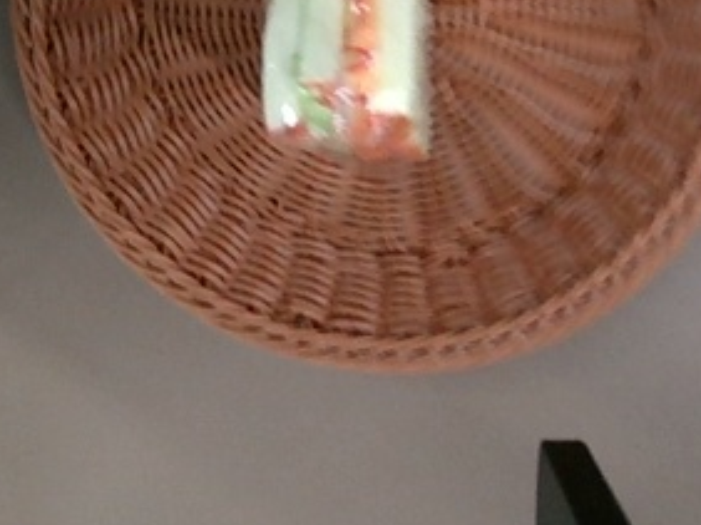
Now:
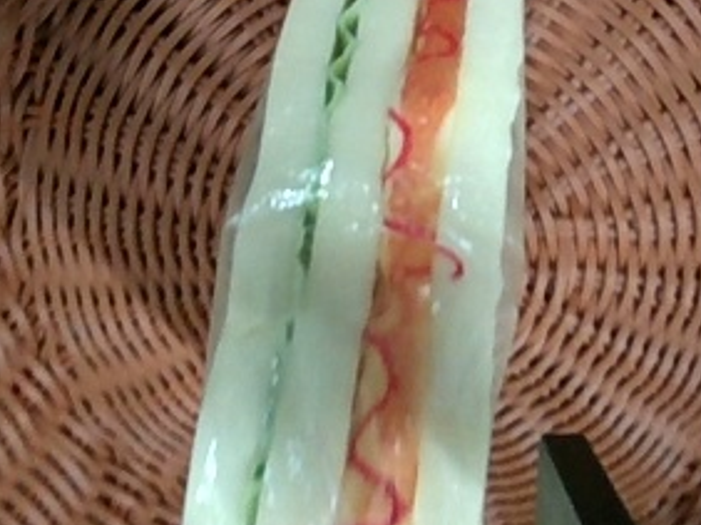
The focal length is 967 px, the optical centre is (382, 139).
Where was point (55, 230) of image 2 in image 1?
[171, 38]
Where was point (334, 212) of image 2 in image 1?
out of view
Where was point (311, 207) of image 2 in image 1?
out of view
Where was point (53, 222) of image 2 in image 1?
[169, 33]
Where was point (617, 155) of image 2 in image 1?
out of view
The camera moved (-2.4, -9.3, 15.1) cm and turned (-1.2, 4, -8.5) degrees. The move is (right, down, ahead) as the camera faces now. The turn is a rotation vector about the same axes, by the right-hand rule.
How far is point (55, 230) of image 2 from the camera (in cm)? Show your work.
In image 1: (171, 38)
Lens distortion: small
With the camera's turn undone = (171, 38) rotated by (1.2, -4, 8.5) degrees = (118, -20)
Shift in y = -20 - 230 = -250 px
Pixels from centre = -20 - 139 = -159 px
Depth = (focal length · move down - pixels from centre · move ahead) / shift = (967 · (-9.3) - (-159) · 15.1) / (-250) = (-8993.1 - (-2400.9)) / (-250) = -6592.2 / (-250) = 26.4 cm
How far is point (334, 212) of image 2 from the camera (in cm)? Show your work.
In image 1: out of view, so can't triangulate
Estimated depth ≈ 18.1 cm
